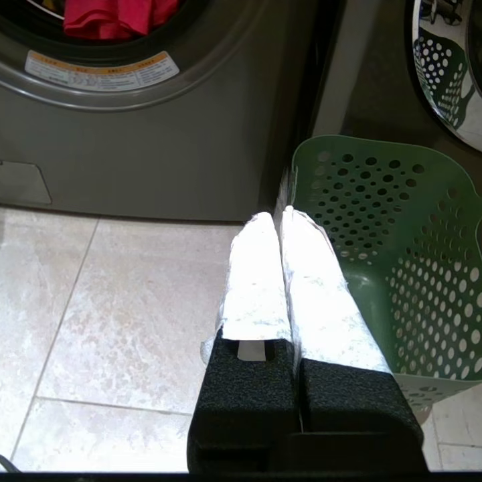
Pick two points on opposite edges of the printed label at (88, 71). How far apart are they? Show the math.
Real size ~ 24.7 cm
Opposite edges: (26, 71), (179, 71)
Size in the image = 179 - 26 = 153 px
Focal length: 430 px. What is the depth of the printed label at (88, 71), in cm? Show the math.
Depth = focal length * real size / size in the image = 430 * 24.7 / 153 = 69.4 cm
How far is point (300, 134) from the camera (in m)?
0.786
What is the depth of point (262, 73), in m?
0.662
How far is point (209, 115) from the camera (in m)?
0.723
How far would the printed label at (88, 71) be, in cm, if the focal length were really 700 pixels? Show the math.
Depth = focal length * real size / size in the image = 700 * 24.7 / 153 = 113.0 cm
